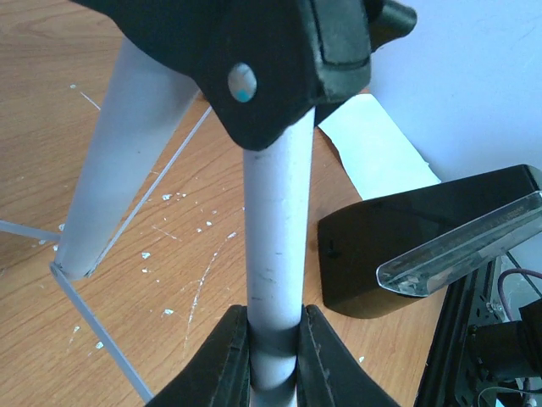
Give the range difference of the point at [27, 216] relative to the point at [185, 96]. 5.3 in
What's the additional depth of the point at [326, 236] compared with the point at [158, 326]? 4.9 in
distance camera the point at [162, 261] 10.3 in
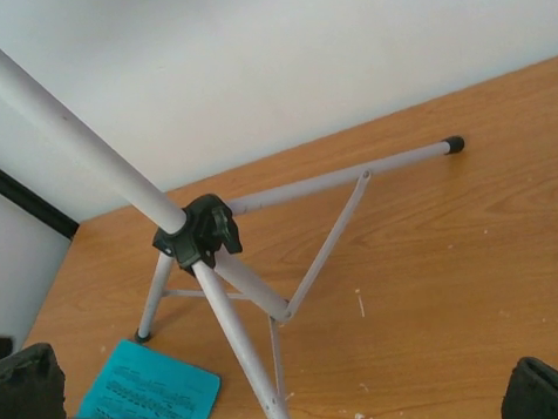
Give the range difference of the point at [442, 60] relative to the point at [211, 245]. 8.8 in
What's the additional depth of the point at [20, 208] compared with the point at [327, 69]? 12.8 in
distance camera the point at [318, 405] 16.7 in
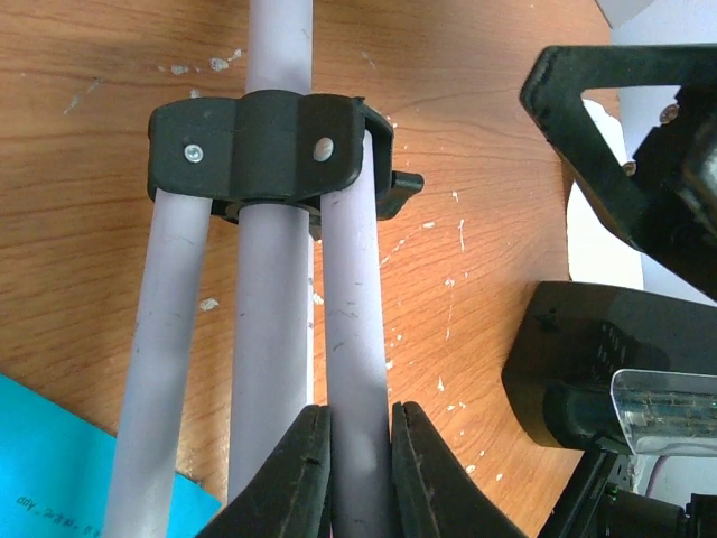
Give the range difference of the point at [531, 279] relative to the point at [169, 376]. 9.6 in
What's the additional depth of the point at [139, 173] compared with the point at [165, 219]? 1.3 in
distance camera the point at [376, 429] 3.2 in
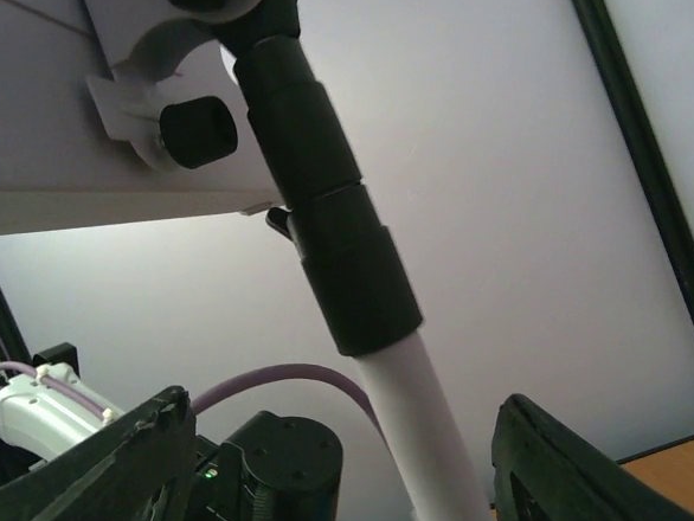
distance camera the point at [192, 300] 29.2 in
